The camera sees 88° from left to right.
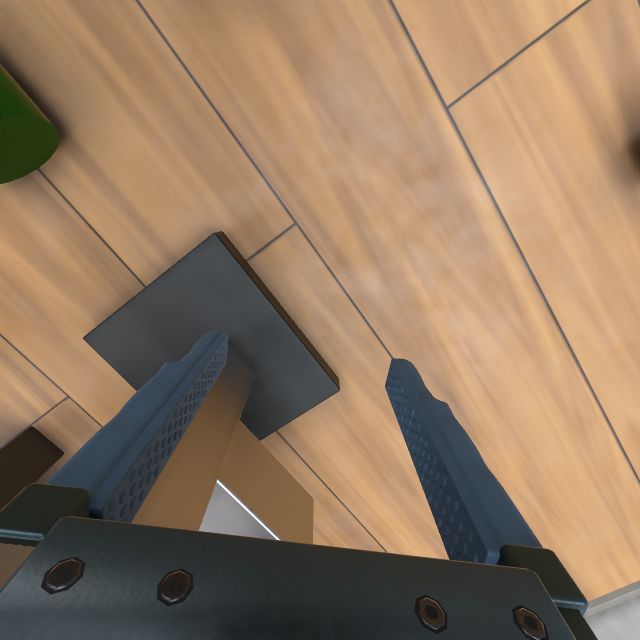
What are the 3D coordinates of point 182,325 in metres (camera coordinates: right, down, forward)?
(-0.108, 0.004, 0.260)

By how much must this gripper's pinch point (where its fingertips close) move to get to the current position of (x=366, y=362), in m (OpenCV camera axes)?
(0.047, 0.017, 0.126)

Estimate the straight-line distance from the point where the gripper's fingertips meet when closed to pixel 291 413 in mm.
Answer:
135

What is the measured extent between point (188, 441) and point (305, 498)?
101 millimetres

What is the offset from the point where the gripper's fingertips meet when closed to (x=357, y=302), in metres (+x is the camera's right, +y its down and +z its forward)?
(0.037, -0.035, 0.109)

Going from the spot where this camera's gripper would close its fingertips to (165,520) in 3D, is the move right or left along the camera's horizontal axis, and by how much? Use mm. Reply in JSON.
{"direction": "left", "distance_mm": 54}

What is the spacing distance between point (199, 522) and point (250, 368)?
133 mm

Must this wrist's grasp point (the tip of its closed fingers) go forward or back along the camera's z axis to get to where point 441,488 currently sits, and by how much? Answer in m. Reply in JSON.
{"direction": "back", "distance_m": 0.071}

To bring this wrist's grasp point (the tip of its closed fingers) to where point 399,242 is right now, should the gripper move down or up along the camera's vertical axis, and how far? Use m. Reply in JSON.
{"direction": "up", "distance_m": 0.081}

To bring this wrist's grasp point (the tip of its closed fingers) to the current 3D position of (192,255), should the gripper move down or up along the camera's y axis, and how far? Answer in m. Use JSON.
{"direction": "up", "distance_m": 0.067}

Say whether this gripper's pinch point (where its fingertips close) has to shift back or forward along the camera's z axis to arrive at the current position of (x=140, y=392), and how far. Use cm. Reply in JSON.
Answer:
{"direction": "back", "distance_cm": 6.2}

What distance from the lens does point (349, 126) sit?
234mm

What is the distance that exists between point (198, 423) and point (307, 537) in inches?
3.82

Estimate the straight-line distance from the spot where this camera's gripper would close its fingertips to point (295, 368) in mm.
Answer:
108

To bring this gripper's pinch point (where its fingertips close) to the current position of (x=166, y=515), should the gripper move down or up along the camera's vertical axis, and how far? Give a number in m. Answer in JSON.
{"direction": "down", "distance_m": 0.056}

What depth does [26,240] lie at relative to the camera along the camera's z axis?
0.258 m

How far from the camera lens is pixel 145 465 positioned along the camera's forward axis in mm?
84

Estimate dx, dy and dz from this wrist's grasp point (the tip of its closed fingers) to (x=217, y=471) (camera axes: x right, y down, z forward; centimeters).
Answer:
(-4.6, 5.6, 0.0)

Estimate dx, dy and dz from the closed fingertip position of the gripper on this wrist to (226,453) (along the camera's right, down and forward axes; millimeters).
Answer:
(-45, 52, 14)

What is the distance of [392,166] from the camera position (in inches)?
9.56
